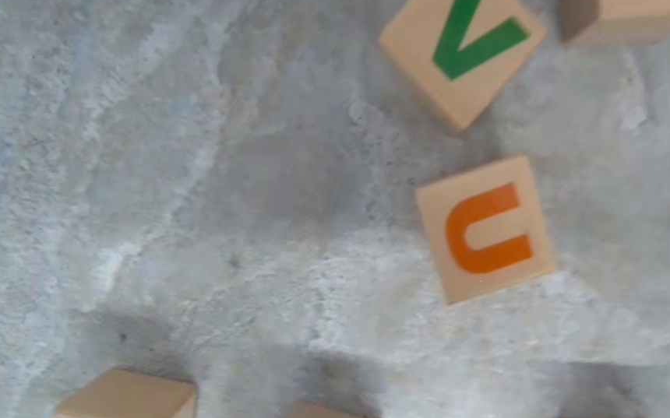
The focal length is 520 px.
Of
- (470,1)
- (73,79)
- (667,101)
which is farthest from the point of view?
(73,79)

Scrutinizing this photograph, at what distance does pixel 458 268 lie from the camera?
0.130m

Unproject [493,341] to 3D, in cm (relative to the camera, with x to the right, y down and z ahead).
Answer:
(5.2, 4.0, 16.0)

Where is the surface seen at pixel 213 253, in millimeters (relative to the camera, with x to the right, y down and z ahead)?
(-37, 14, 171)

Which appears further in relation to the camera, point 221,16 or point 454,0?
point 221,16

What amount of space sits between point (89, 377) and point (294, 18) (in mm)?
126

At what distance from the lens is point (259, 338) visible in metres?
0.171

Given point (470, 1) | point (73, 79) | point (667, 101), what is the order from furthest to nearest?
point (73, 79) > point (667, 101) > point (470, 1)

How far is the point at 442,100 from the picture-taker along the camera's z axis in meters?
0.128

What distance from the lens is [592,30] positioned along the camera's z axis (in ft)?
0.428

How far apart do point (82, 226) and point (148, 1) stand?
0.218 ft

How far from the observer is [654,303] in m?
0.151

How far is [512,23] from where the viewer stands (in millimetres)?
124

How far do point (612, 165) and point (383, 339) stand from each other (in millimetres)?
87

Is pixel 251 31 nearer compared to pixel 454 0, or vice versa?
pixel 454 0

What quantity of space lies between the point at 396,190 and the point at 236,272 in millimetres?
56

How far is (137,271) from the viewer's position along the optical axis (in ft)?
0.573

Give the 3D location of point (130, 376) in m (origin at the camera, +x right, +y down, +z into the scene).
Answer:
(-0.064, 0.051, 0.174)

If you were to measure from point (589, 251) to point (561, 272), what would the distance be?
11mm

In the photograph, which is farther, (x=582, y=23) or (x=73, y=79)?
(x=73, y=79)

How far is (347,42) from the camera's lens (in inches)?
6.26

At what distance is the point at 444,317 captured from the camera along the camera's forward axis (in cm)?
16.1

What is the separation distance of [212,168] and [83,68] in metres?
0.045
